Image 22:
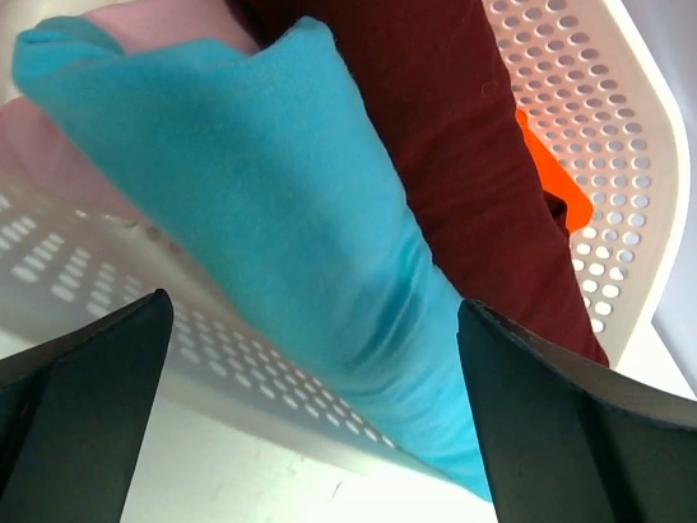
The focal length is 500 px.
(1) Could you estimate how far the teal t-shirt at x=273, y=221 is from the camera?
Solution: 14.2 cm
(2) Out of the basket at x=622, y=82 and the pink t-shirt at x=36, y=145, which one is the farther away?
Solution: the basket
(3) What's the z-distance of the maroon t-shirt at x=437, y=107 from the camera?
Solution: 18.1 cm
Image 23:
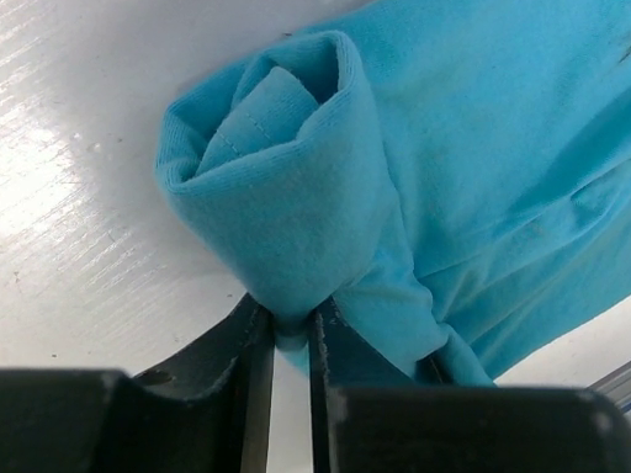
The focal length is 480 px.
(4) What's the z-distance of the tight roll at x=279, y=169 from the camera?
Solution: 10.8 cm
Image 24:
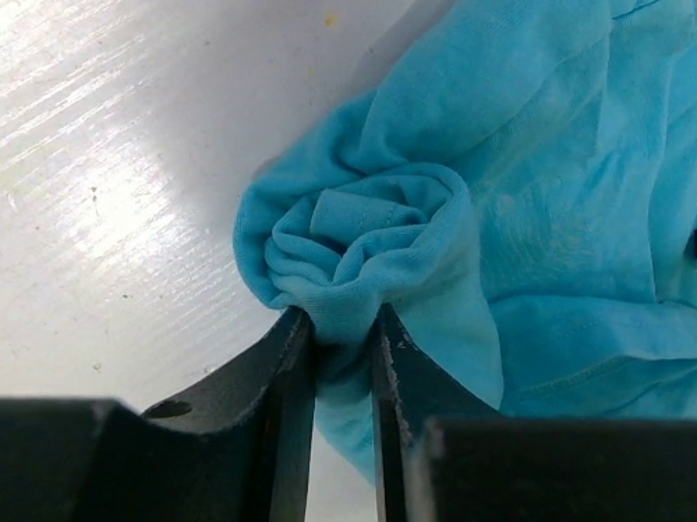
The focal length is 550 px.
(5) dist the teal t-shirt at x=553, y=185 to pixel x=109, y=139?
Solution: 12.7 cm
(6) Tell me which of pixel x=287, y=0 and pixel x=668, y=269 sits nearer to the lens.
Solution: pixel x=287, y=0
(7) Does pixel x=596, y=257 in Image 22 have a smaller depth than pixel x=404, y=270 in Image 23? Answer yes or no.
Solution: no
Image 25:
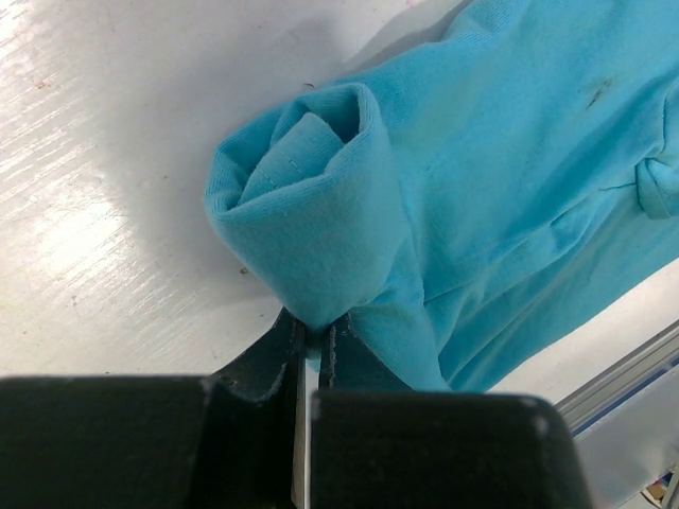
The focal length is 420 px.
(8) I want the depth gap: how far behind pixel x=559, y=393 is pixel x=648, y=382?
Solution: 6.0 cm
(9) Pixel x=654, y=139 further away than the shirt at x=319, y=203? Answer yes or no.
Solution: yes
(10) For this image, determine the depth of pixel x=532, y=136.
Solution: 15.2 cm
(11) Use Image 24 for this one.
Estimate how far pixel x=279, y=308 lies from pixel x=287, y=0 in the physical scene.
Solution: 8.0 cm
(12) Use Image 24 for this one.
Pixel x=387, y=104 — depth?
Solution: 13.7 cm
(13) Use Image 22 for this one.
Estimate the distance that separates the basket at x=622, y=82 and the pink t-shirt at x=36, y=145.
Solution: 26.7 cm
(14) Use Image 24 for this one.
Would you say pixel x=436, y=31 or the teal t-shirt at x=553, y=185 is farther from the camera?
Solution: the teal t-shirt at x=553, y=185
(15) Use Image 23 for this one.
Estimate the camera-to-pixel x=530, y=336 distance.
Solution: 24.0 cm
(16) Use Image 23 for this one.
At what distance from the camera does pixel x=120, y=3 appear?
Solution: 9.9 cm
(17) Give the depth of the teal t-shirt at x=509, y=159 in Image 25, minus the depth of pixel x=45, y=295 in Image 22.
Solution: 2.1 cm
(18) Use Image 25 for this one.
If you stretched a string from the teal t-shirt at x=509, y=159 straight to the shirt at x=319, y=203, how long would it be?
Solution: 9.1 cm
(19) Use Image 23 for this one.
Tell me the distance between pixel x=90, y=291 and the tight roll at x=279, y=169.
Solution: 7.4 cm
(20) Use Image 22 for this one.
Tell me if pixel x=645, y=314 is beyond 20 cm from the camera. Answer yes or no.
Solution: yes
